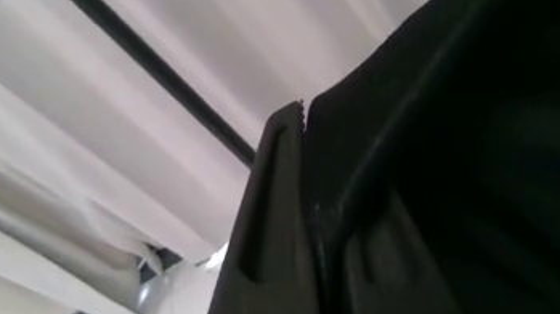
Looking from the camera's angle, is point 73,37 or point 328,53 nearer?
point 73,37

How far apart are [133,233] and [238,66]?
670mm

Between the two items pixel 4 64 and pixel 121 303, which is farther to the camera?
pixel 121 303

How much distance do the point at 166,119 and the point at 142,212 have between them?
332mm

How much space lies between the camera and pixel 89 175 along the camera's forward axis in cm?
140.3

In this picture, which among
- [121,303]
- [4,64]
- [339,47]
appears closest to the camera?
[4,64]

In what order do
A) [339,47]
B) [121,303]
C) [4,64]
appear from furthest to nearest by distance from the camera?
[121,303]
[339,47]
[4,64]

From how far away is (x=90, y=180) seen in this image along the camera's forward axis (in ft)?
4.640

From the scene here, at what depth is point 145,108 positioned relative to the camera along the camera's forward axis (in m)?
1.329

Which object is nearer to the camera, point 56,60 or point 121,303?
point 56,60

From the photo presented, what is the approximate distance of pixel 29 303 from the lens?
1.755 metres

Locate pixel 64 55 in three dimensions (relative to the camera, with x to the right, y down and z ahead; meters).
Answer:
(-0.499, -0.237, 1.192)

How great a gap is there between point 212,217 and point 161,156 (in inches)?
11.55

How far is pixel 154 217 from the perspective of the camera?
5.111 feet

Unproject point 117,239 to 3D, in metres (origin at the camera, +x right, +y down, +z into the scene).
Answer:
(-0.509, 0.258, 1.641)

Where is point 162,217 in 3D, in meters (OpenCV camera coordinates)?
(-0.350, 0.179, 1.564)

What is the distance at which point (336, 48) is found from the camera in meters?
1.331

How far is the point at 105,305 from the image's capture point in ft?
5.460

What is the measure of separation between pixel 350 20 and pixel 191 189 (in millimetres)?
677

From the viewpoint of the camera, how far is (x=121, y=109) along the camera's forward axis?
1329mm

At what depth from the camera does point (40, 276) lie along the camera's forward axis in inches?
60.08

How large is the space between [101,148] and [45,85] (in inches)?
8.81

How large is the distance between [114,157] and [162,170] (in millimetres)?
144
